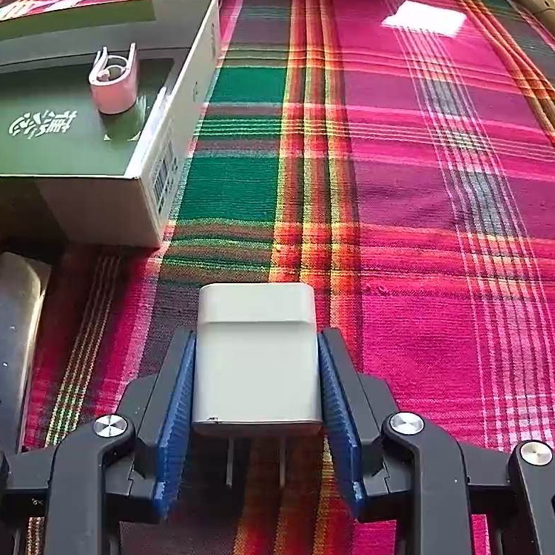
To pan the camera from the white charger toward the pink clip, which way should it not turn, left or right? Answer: Right
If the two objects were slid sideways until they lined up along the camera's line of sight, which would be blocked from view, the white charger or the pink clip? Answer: The pink clip
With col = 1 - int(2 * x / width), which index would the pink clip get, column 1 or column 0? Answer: Column 1
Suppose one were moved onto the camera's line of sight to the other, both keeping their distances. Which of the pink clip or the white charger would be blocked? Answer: The pink clip
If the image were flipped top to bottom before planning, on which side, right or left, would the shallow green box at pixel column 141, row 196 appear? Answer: Left
